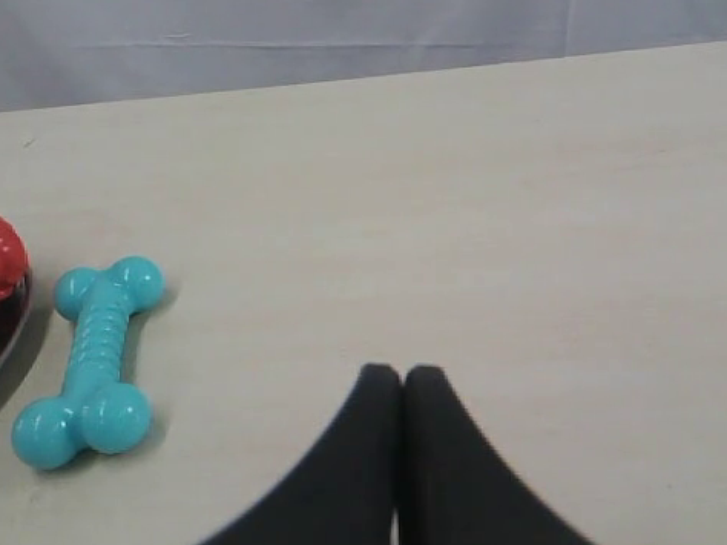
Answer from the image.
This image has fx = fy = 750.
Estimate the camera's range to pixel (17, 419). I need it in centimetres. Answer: 35 cm
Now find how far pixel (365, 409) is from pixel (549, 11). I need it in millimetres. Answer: 1005 mm
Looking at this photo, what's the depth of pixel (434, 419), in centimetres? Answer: 10 cm
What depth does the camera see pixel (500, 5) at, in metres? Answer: 1.00 m
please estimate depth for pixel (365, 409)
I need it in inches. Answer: 4 in
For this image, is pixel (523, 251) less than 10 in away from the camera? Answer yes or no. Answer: no
